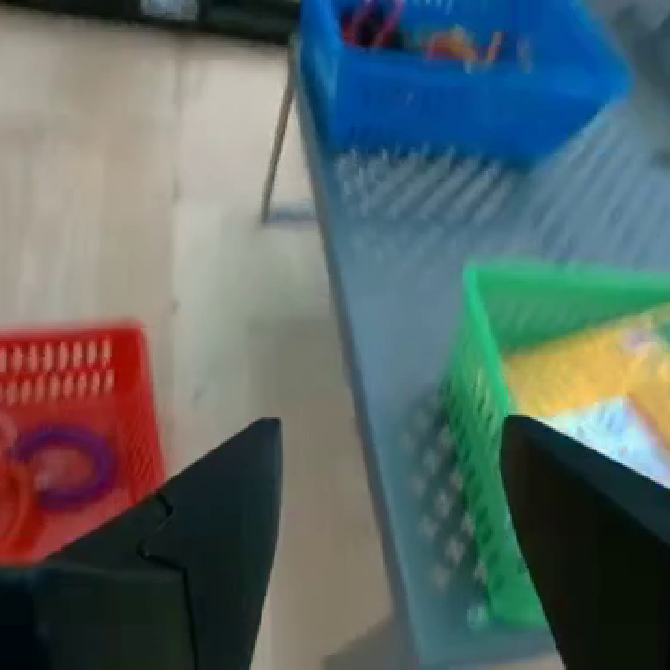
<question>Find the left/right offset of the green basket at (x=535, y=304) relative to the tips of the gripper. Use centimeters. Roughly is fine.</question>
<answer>Probably 6 cm to the right.</answer>
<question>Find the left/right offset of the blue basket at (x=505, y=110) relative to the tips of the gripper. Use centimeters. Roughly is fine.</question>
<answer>Probably 7 cm to the right.</answer>
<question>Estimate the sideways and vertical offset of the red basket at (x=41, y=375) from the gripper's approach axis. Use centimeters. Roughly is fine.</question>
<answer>Move the gripper 16 cm to the left and 7 cm down.</answer>
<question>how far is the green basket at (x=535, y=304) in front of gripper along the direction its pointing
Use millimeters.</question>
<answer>About 114 mm.</answer>
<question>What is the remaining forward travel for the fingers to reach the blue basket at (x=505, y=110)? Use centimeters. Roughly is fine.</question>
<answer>21 cm in the pointing direction.</answer>
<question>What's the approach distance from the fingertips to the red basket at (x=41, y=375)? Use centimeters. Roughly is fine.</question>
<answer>I'd say 19 cm.</answer>
